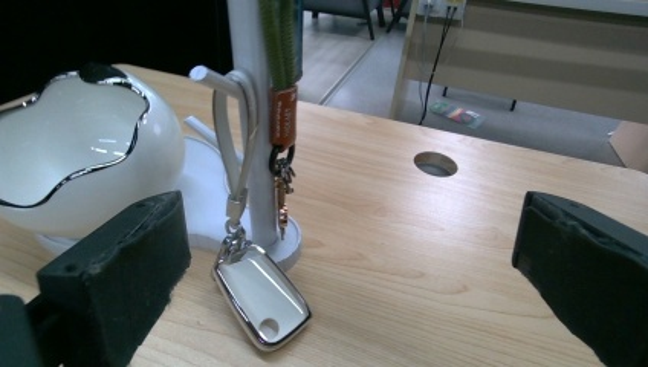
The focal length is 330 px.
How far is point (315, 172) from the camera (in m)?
0.357
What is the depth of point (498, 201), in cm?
33.7
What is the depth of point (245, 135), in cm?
19.5
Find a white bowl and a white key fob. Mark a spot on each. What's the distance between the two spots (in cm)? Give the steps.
White bowl: pixel (93, 141), depth ≈ 28.5 cm
White key fob: pixel (268, 305), depth ≈ 21.5 cm
Gap across the image ≈ 19.9 cm
Depth gap = 28.5 − 21.5 = 7.0 cm
Straight-line distance = √(gap across the image² + depth gap²) = √(19.9² + 7.0²) = 21.1 cm
